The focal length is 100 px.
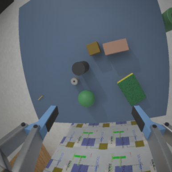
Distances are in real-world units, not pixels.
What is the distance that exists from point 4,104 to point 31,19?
6.726 ft

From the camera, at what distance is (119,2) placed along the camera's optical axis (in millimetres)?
291

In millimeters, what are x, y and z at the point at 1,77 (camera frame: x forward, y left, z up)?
(1474, 1602, 160)

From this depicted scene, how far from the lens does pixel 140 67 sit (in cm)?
34.6

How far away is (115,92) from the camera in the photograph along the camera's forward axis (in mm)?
397

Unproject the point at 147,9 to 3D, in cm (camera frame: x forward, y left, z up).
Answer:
(27.0, -22.9, 30.3)

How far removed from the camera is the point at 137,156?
468 mm

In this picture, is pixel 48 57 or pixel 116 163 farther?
pixel 116 163

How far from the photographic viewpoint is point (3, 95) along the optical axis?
1.589 m

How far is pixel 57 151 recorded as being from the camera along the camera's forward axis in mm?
645

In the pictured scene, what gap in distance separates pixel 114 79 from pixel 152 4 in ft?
1.200

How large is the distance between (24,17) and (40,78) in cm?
35.4

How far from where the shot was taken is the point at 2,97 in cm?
162.7

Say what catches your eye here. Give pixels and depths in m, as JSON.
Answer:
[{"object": "gear", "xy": [74, 80], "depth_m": 0.415}, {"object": "sponge", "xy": [131, 89], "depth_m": 0.350}, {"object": "cube", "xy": [93, 48], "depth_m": 0.334}, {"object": "ball", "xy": [86, 98], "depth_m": 0.367}, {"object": "block", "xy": [115, 46], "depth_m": 0.309}, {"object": "cylinder", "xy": [80, 67], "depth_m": 0.336}]

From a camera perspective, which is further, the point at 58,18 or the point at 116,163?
the point at 116,163

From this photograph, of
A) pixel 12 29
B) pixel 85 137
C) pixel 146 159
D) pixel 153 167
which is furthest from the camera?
pixel 12 29

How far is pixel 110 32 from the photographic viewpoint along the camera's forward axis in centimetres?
33.9

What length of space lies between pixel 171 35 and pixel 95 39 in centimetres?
96.5
